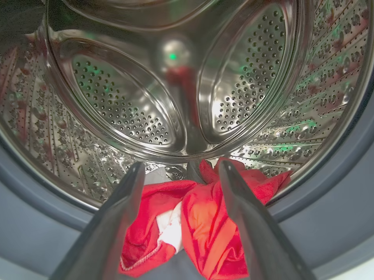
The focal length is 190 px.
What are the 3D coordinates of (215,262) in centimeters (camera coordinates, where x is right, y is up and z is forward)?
(2.3, -9.6, 14.2)

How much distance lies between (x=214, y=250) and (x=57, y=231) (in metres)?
0.147

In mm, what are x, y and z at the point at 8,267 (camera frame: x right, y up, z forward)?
(-135, -96, 128)

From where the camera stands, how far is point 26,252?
14.0 centimetres

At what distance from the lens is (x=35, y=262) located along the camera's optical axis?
0.139 metres

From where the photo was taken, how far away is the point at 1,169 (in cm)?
16.5

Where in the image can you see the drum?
(120, 100)

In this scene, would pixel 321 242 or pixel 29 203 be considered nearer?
pixel 321 242

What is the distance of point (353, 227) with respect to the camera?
0.116 m

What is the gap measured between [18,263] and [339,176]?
0.247 m

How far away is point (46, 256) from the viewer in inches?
5.80

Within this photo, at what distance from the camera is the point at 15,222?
5.86 inches

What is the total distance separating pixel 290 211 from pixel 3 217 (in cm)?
24.0

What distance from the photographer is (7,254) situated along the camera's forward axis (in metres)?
0.129

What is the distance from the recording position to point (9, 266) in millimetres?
128
